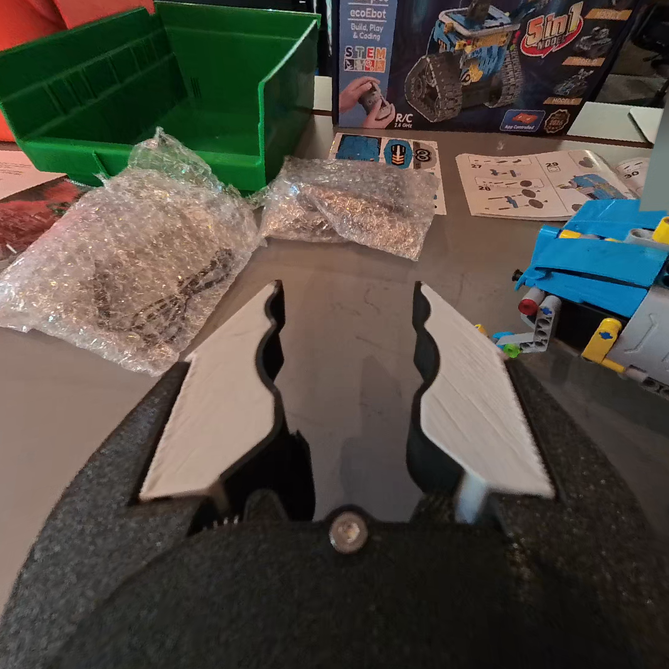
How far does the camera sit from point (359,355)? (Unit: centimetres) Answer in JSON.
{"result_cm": 21.6}
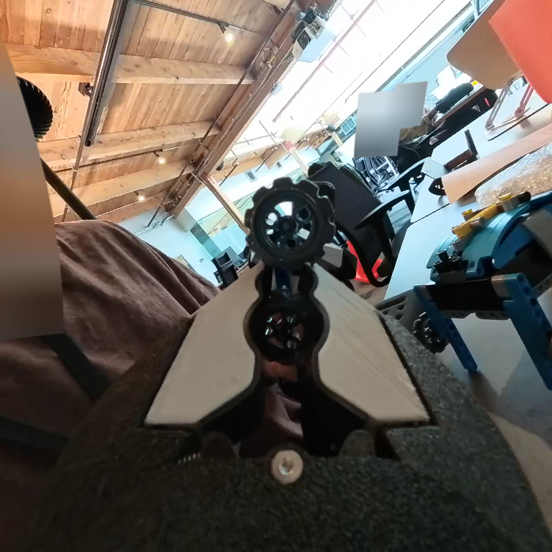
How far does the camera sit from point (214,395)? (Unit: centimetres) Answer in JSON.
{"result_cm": 6.8}
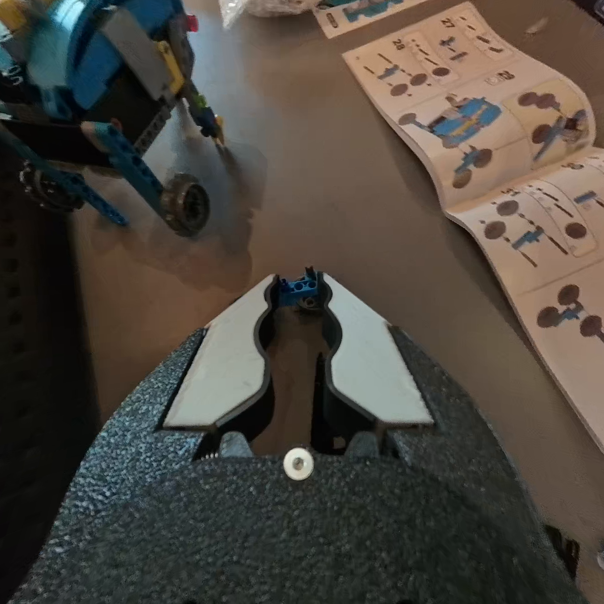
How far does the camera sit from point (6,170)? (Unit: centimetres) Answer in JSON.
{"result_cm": 21.3}
